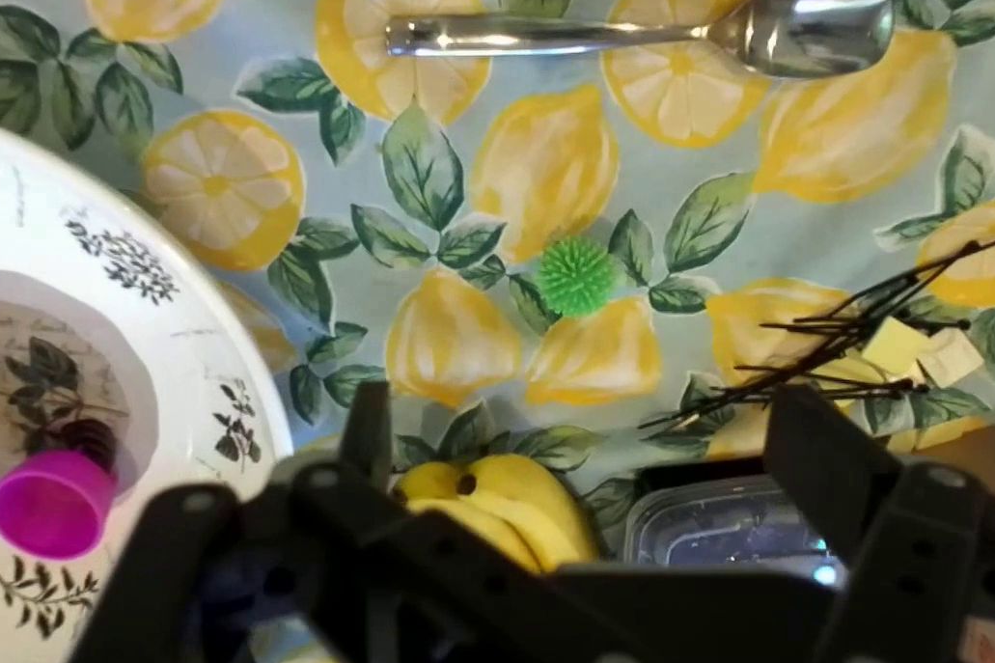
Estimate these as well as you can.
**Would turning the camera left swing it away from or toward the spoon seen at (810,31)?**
Away from

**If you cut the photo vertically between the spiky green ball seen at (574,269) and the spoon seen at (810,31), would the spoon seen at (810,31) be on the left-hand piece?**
No

